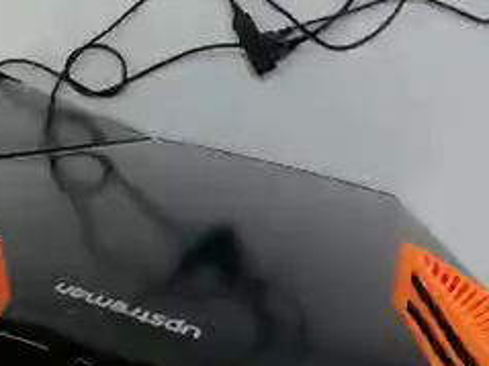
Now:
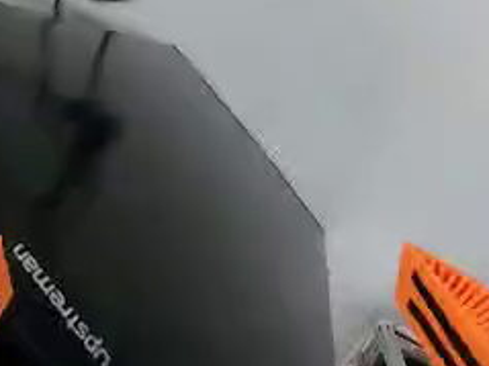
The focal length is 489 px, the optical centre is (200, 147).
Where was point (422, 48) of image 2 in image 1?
[405, 133]
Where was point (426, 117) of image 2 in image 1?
[415, 200]
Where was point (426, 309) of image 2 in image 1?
on the gripper
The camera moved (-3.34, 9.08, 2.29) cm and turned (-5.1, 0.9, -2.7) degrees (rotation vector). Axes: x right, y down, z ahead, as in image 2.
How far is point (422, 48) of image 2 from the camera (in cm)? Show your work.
In image 1: (405, 133)
Lens distortion: small
Corrected for the turn = (405, 133) rotated by (5.1, -0.9, 2.7) degrees = (399, 99)
Disparity in y = 99 - 48 = 51 px
Pixels from centre = 99 - 147 = -48 px
Depth = (focal length * move down - pixels from centre * move ahead) / disparity = (489 * 9.08 - (-48) * 2.29) / 51 = (4440.12 - (-109.92)) / 51 = 4550.04 / 51 = 89.2 cm
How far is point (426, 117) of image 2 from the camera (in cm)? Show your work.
In image 1: (415, 200)
Lens distortion: small
Corrected for the turn = (415, 200) rotated by (5.1, -0.9, 2.7) degrees = (403, 166)
Disparity in y = 166 - 117 = 49 px
Pixels from centre = 166 - 147 = 19 px
Depth = (focal length * move down - pixels from centre * move ahead) / disparity = (489 * 9.08 - 19 * 2.29) / 49 = (4440.12 - 43.51) / 49 = 4396.61 / 49 = 89.7 cm
